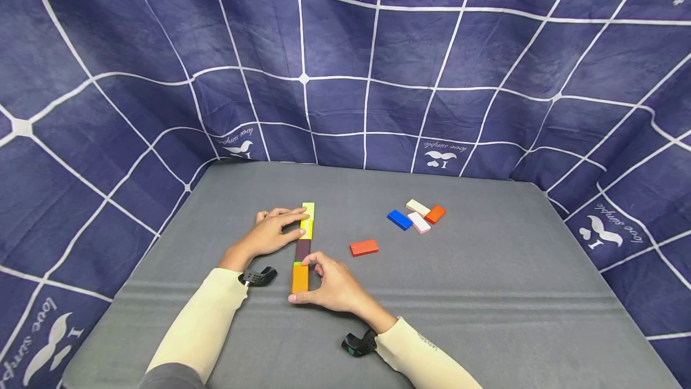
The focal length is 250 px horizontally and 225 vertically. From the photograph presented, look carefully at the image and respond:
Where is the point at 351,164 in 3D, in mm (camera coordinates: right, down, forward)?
(4, -103, 764)

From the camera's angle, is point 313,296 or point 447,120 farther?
point 447,120

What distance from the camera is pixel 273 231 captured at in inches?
20.77

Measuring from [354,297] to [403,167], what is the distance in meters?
0.498

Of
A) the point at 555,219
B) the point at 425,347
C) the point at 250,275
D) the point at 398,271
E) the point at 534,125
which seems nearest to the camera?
the point at 425,347

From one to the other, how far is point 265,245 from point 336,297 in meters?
0.197

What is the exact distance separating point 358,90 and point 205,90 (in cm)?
33.8

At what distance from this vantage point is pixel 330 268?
0.448m

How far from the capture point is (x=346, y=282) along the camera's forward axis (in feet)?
1.397

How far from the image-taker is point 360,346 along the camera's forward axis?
39.7cm

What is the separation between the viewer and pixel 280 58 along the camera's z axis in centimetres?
50.6

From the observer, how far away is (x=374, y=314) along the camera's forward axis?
0.388 metres

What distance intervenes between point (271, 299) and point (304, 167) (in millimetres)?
426

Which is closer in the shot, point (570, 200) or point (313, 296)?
point (313, 296)

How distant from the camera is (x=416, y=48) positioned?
49.4 centimetres

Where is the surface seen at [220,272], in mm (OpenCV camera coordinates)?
(-232, 156, 446)

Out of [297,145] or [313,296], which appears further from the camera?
[297,145]

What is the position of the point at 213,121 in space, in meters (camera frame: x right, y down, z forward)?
(-0.319, -0.189, 0.581)

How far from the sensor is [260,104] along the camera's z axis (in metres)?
0.641

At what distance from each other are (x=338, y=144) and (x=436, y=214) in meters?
0.343

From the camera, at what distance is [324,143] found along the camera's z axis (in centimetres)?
70.7

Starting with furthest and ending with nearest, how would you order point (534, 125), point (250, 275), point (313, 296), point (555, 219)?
point (555, 219), point (534, 125), point (250, 275), point (313, 296)

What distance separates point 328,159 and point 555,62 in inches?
22.36
